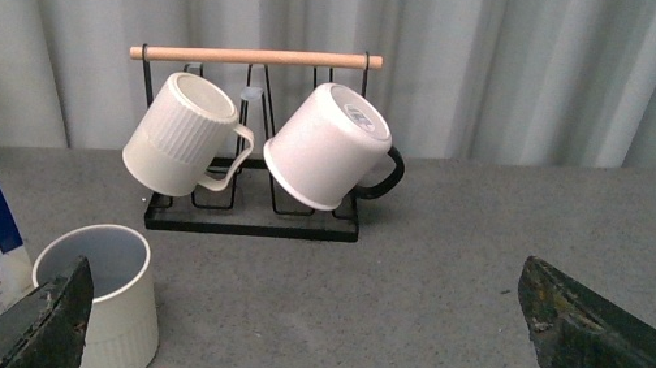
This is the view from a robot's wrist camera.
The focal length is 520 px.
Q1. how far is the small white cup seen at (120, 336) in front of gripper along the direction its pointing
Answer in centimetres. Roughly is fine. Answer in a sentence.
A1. In the pointing direction, the distance still to close between the jaws and the small white cup seen at (120, 336) is 18 cm.

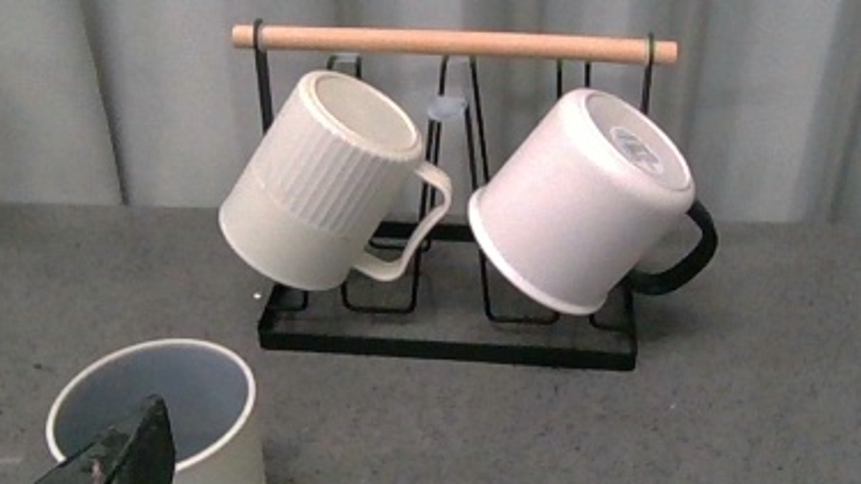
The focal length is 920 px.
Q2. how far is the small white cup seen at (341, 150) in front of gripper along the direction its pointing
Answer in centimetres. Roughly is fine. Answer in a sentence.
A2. In the pointing direction, the distance still to close between the jaws and the small white cup seen at (341, 150) is 34 cm.

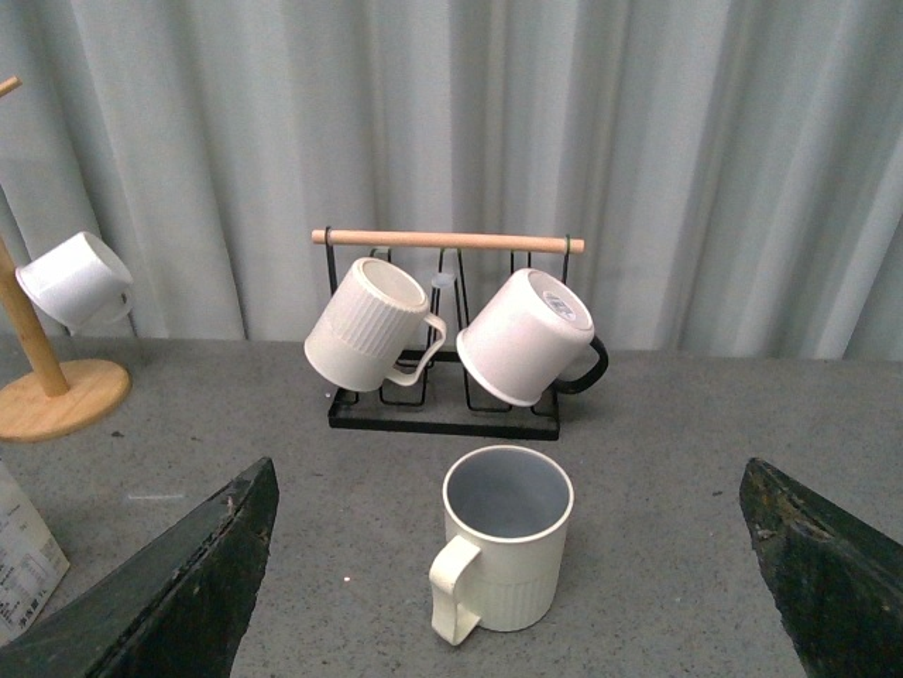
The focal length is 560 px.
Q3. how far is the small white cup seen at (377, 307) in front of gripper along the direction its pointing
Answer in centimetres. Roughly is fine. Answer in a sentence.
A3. In the pointing direction, the distance still to close between the jaws and the small white cup seen at (377, 307) is 34 cm.

